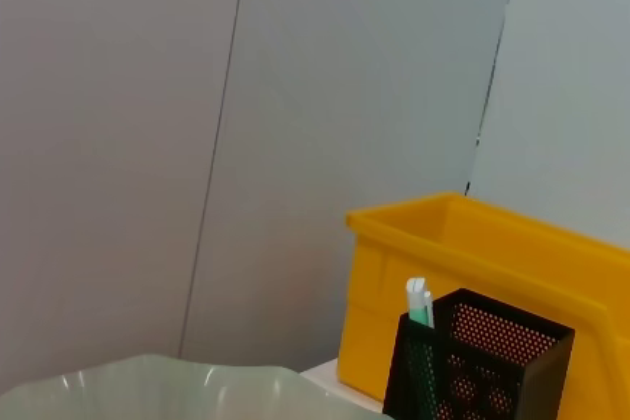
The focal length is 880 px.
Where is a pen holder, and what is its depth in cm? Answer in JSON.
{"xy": [475, 384], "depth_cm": 42.3}
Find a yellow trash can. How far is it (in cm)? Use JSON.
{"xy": [629, 312], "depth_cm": 61.1}
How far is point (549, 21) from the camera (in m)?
0.878
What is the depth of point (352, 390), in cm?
58.8
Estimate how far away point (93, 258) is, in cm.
49.5
